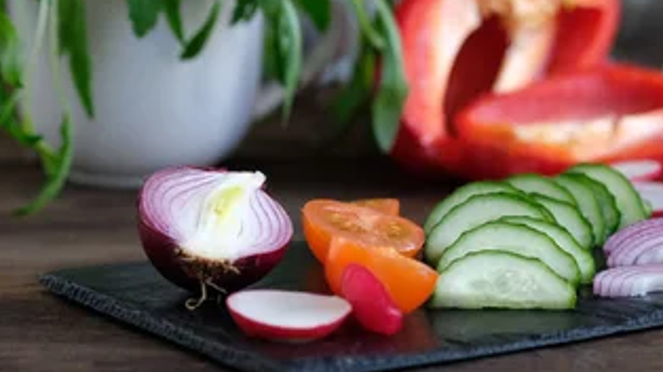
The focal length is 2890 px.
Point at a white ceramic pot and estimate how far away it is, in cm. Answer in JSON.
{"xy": [150, 79], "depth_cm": 115.2}
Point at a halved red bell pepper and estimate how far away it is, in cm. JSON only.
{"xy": [602, 125], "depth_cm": 120.4}
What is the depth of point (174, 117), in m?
1.159
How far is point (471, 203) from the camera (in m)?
1.005
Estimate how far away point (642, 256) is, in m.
0.999
